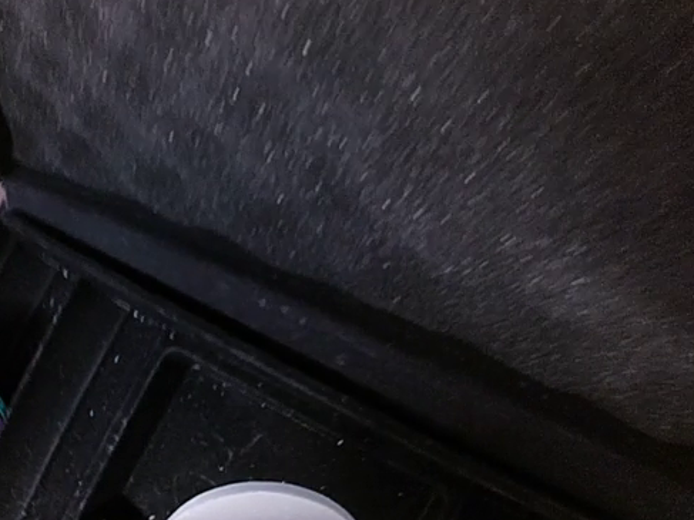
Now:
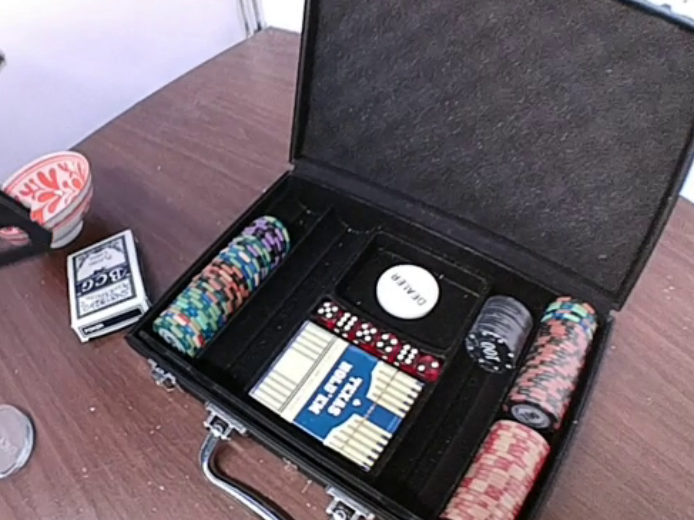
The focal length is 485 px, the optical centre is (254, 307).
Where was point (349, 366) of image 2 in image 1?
out of view
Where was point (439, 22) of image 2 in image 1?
out of view
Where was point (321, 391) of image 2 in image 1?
out of view
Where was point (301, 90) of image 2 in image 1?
out of view
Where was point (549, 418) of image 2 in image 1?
out of view
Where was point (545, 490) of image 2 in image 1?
out of view
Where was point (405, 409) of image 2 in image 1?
out of view
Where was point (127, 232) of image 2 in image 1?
out of view
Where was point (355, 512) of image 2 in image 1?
out of view
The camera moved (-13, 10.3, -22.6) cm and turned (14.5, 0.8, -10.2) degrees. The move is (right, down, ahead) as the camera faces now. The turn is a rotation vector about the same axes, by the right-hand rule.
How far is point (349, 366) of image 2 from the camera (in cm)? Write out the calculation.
In image 1: out of view, so can't triangulate
Estimated depth ≈ 30.2 cm
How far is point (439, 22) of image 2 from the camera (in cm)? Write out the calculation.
In image 1: out of view, so can't triangulate
Estimated depth ≈ 27.7 cm
